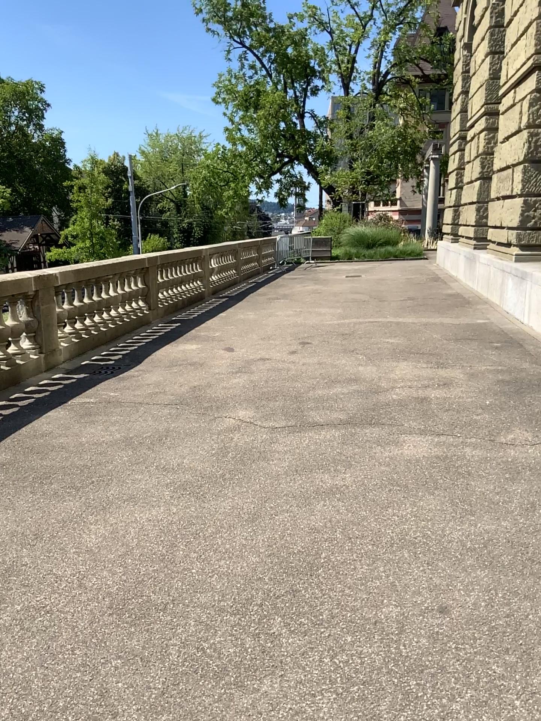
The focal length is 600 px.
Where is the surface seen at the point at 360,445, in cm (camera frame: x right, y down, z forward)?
(61, 62, 400)

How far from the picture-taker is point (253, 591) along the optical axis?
8.02 feet

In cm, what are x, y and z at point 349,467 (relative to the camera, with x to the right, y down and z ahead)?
(49, 70, 363)

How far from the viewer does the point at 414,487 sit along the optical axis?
337 cm

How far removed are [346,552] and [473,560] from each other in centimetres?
56

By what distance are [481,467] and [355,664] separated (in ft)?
6.32

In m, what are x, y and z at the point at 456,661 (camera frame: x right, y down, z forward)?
(0.64, 1.05, 2.04)

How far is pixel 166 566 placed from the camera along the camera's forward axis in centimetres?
266

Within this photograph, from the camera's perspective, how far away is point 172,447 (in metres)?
4.07

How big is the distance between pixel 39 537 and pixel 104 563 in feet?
1.56

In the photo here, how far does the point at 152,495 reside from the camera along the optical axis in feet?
11.0

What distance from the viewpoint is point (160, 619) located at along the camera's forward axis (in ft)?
7.53

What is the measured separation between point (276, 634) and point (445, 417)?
271cm

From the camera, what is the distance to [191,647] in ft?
7.01

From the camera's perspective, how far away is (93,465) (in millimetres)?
3861

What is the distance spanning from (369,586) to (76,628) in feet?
3.81

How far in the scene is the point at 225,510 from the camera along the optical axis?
3135 millimetres
